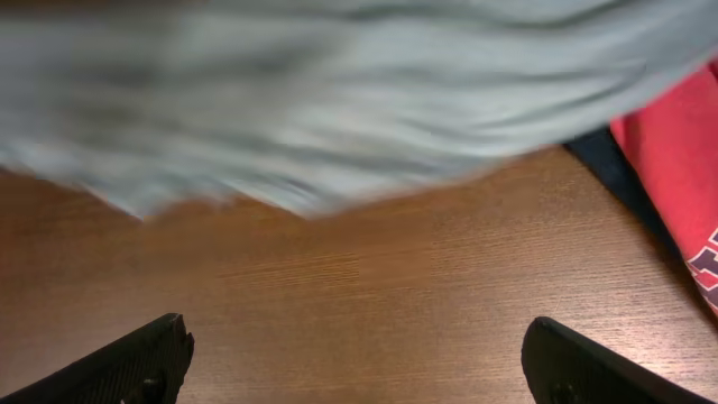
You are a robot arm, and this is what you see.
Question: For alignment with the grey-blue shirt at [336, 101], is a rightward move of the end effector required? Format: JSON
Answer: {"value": false}

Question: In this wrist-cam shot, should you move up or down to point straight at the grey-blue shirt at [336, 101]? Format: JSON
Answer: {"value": "up"}

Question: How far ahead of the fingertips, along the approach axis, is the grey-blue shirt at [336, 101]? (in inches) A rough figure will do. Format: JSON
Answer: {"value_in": 9}

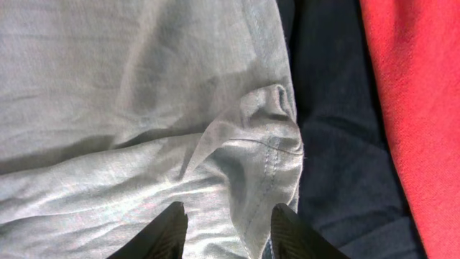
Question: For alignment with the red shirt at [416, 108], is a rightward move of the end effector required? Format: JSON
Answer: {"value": true}

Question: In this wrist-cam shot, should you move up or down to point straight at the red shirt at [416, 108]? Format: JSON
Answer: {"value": "up"}

